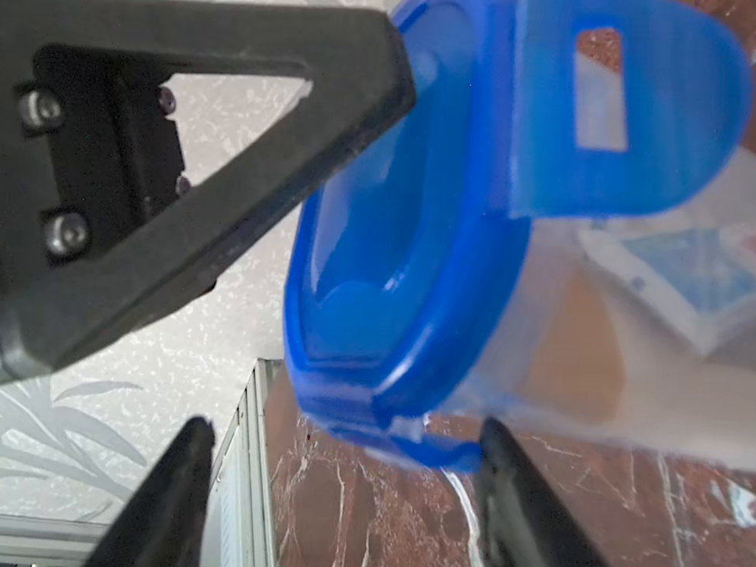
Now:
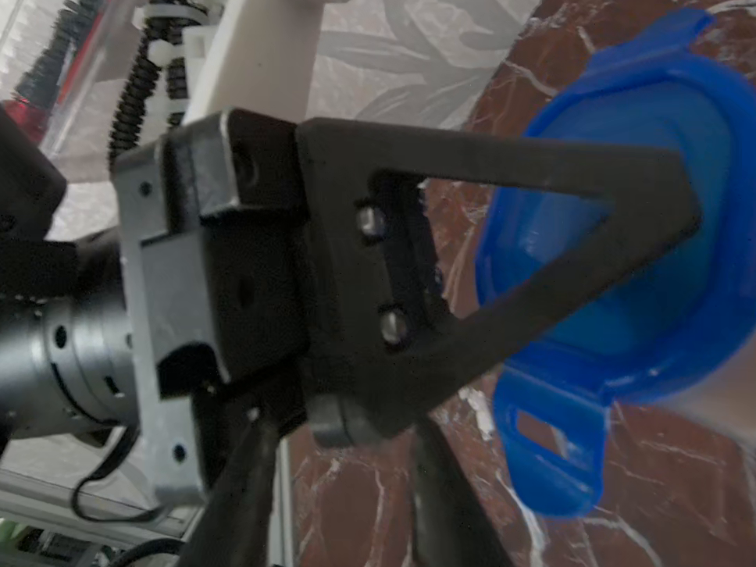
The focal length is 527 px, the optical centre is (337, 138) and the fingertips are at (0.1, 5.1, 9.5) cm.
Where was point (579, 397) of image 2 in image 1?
[355, 423]
